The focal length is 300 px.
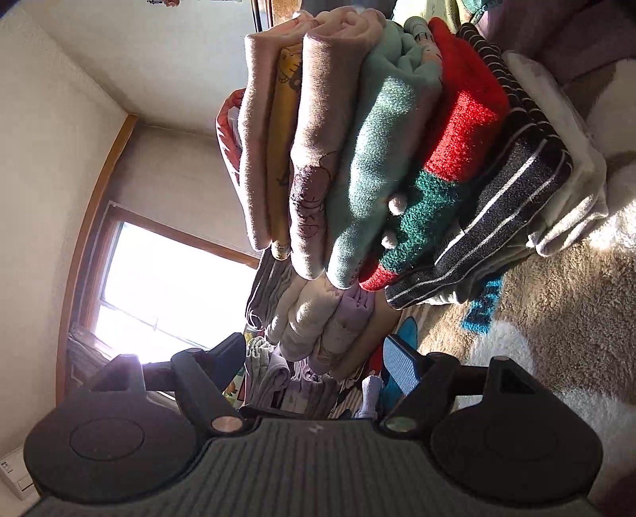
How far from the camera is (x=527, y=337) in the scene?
13.3cm

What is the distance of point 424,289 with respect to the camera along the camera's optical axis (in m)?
0.21

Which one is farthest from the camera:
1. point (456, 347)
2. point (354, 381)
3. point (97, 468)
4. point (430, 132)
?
point (354, 381)

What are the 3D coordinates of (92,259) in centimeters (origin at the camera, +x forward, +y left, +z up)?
(192.5, 180.7, 8.2)

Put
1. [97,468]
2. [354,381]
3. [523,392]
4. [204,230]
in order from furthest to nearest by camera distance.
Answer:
[204,230] → [354,381] → [523,392] → [97,468]

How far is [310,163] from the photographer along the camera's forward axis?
15.1 centimetres

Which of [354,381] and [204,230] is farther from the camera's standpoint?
[204,230]

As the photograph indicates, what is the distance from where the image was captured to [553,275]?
12.5cm

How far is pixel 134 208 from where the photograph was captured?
190.2 centimetres

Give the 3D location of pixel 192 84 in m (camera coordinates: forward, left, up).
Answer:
(1.259, 0.647, 0.980)

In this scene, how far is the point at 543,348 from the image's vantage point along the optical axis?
117 mm

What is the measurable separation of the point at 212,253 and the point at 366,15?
1.91 m

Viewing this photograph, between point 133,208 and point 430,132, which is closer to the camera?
point 430,132

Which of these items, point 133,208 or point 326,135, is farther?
point 133,208

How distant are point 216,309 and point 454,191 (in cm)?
193.1

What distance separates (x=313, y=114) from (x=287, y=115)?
0.02m

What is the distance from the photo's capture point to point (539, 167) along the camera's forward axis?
0.310 ft

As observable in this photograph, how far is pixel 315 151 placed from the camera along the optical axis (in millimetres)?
142

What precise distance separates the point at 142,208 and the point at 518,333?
2293mm

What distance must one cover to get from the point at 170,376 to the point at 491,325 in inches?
7.34

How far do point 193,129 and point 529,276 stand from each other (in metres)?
2.22

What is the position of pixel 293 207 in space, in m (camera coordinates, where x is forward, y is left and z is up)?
(0.183, 0.013, 0.039)

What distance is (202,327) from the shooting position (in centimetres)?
188.8
